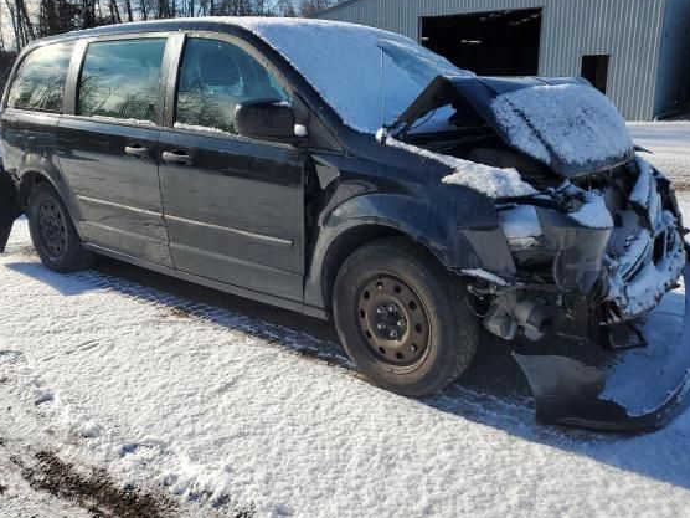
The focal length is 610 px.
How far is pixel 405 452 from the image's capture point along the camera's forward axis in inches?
103

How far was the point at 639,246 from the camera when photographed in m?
3.01

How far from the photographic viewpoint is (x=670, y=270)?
320 centimetres

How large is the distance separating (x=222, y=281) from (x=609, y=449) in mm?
2329

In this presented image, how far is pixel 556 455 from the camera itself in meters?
2.59

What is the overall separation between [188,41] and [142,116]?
59 cm

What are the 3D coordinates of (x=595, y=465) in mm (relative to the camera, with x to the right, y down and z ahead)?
(1031, 849, 2514)

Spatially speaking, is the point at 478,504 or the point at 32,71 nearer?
the point at 478,504

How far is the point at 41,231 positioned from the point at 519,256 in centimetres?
426

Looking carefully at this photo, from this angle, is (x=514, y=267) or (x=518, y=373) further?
(x=518, y=373)

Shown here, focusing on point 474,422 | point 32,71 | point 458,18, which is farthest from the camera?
point 458,18

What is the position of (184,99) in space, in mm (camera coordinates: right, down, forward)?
(-984, -974, 3739)

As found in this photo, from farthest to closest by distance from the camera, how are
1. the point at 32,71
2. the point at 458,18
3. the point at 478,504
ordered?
the point at 458,18 > the point at 32,71 > the point at 478,504

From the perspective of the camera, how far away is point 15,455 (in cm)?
268

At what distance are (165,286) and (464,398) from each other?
2.68m

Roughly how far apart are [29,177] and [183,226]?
2.12 meters

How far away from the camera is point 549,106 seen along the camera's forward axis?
306 cm

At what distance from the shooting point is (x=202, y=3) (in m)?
52.7

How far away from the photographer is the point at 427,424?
284cm

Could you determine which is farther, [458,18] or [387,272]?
[458,18]

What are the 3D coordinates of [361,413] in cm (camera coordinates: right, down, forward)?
(8, 74, 294)

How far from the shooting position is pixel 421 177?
2806 mm

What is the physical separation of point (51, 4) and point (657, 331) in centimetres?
4794
